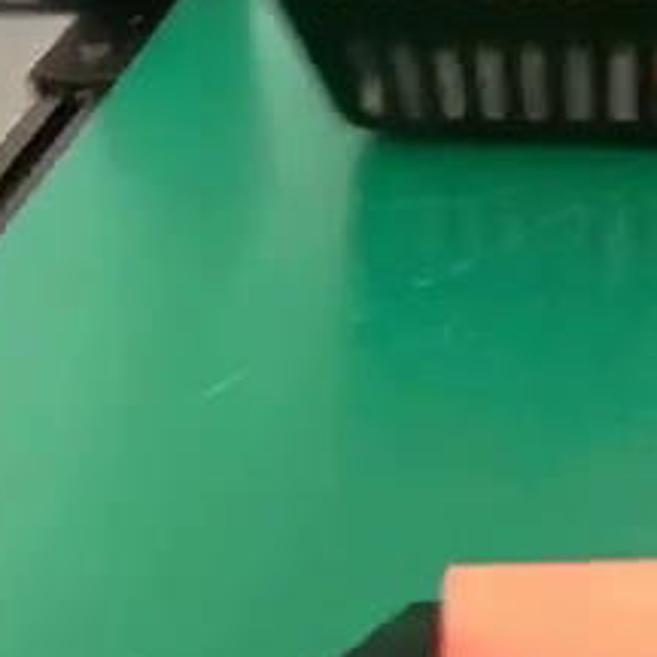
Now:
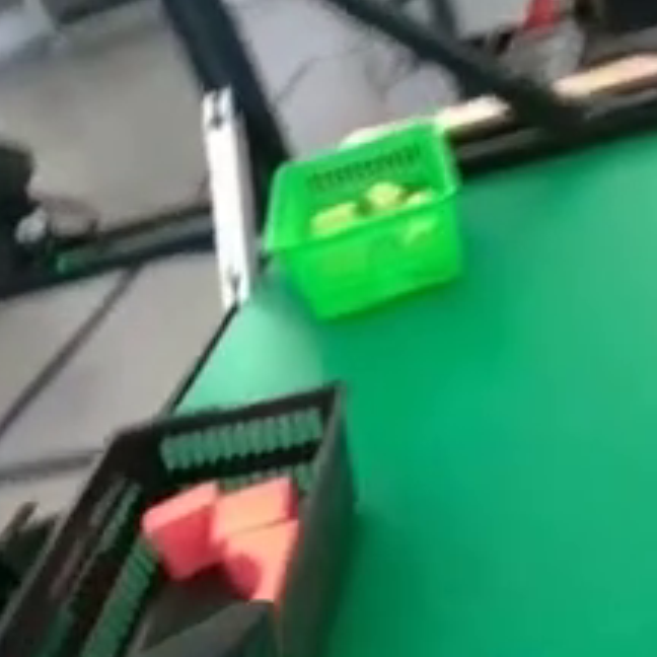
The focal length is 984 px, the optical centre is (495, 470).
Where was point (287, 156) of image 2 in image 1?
out of view
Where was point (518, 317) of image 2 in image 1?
out of view
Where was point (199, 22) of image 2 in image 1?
out of view
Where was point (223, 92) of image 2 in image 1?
out of view
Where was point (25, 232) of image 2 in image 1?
out of view
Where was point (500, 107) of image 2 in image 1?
out of view
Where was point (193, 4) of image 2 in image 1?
out of view
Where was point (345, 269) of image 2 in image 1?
out of view
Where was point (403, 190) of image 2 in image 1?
out of view
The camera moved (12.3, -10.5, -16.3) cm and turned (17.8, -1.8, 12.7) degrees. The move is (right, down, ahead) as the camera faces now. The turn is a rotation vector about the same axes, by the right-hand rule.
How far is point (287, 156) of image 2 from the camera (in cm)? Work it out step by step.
Same point in image 1: out of view, so can't triangulate
Estimated depth ≈ 69.2 cm
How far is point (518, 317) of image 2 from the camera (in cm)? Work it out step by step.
Same point in image 1: out of view, so can't triangulate
Estimated depth ≈ 50.0 cm
